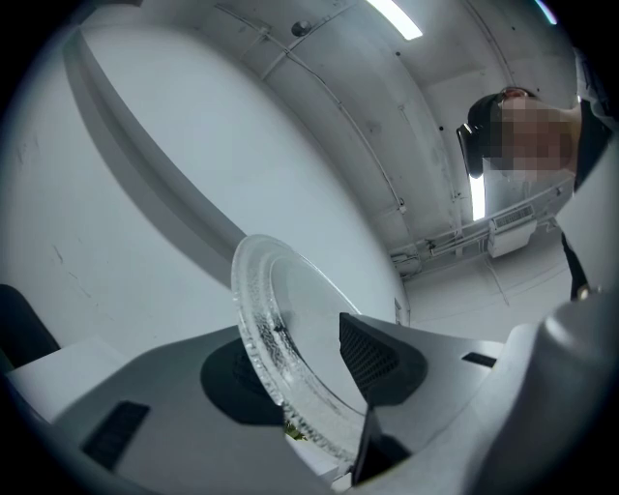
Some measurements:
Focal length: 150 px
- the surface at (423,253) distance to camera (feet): 7.4
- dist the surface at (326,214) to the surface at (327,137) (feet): 3.7
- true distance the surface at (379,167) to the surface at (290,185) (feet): 4.0
